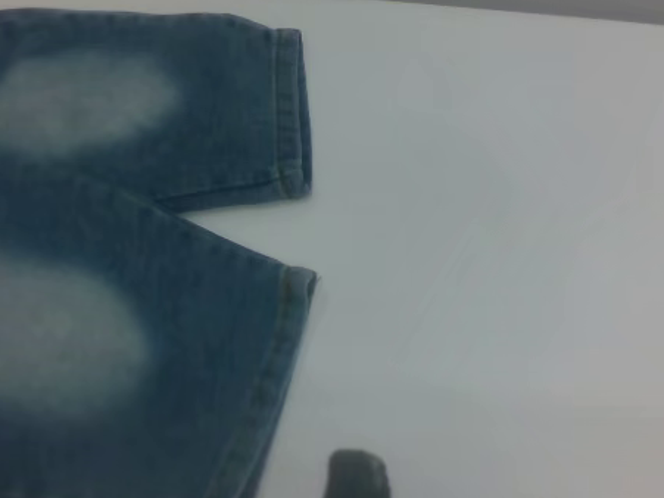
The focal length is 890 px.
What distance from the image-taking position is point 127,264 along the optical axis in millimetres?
517

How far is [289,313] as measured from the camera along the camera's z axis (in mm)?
505

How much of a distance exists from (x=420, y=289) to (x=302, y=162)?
0.393 ft

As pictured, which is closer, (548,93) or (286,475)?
(286,475)

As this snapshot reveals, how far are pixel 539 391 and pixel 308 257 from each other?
0.15 metres

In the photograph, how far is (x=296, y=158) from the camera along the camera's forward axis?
57.8 cm

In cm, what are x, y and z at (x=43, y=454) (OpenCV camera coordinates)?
(-14.2, 10.2, 43.5)

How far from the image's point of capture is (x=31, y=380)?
1.519ft

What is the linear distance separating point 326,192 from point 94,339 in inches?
6.90

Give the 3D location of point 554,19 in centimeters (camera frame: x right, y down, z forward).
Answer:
(16.8, -17.4, 69.9)

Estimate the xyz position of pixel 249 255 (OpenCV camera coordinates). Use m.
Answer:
(-0.049, 0.004, 0.531)

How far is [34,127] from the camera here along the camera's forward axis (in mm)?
585

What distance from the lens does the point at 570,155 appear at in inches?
23.70

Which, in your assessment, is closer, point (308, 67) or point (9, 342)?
point (9, 342)

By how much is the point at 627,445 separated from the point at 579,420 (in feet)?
0.08

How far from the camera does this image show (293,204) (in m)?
0.56

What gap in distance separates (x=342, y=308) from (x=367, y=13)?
0.929 ft

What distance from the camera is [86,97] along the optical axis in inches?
23.80

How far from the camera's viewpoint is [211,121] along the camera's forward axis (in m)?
0.60

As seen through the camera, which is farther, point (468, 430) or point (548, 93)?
point (548, 93)

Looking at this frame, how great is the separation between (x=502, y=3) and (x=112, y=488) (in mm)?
546
